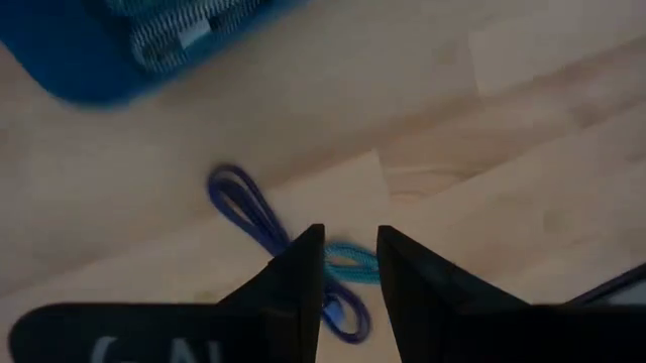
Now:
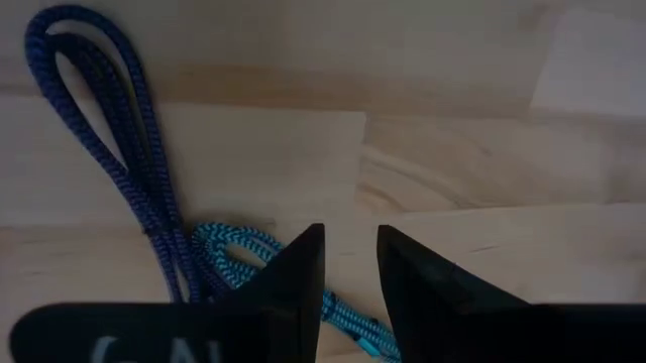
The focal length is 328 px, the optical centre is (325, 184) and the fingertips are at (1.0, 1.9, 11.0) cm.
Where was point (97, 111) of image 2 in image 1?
[240, 210]
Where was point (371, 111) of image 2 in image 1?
[378, 147]
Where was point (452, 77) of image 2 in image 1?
[416, 105]
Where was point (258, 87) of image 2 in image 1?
[310, 162]
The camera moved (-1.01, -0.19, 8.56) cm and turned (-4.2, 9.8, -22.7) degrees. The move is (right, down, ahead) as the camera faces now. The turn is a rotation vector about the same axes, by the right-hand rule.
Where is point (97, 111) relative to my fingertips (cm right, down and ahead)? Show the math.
Match in image 1: (240, 210)
Lens distortion: small
Corrected for the turn = (240, 210) rotated by (4.2, -9.8, 22.7) degrees = (179, 139)
Parallax in x = 179 - 97 = 82 px
Pixels from centre = 179 - 325 = -146 px
Depth = (focal length * move right - pixels from centre * move ahead) / parallax = (328 * (-1.01) - (-146) * 8.56) / 82 = (-331.28 - (-1249.76)) / 82 = 918.48 / 82 = 11.2 cm
Right of the camera = (x - centre x) * depth / focal length = (97 - 325) * 11.2 / 328 = -7.8 cm
Down from the camera = (y - centre y) * depth / focal length = (111 - 184) * 11.2 / 328 = -2.5 cm
Offset = (right, down, depth) - fingertips = (-7.8, -2.5, 11.2) - (1.0, 1.9, 11.0) = (-8.8, -4.4, 0.2) cm
If I closed now, would that point be between the fingertips? no
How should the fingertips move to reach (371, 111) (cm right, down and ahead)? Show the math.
Match in image 1: (378, 147)
Lens distortion: small
Corrected for the turn = (378, 147) rotated by (4.2, -9.8, 22.7) degrees = (338, 136)
Parallax in x = 338 - 371 = -33 px
Pixels from centre = 338 - 325 = 13 px
Depth = (focal length * move right - pixels from centre * move ahead) / parallax = (328 * (-1.01) - 13 * 8.56) / (-33) = (-331.28 - 111.28) / (-33) = -442.56 / (-33) = 13.4 cm
Right of the camera = (x - centre x) * depth / focal length = (371 - 325) * 13.4 / 328 = 1.9 cm
Down from the camera = (y - centre y) * depth / focal length = (111 - 184) * 13.4 / 328 = -3.0 cm
Offset = (right, down, depth) - fingertips = (1.9, -3.0, 13.4) - (1.0, 1.9, 11.0) = (0.9, -4.9, 2.4) cm
If I closed now, would that point be between the fingertips? no
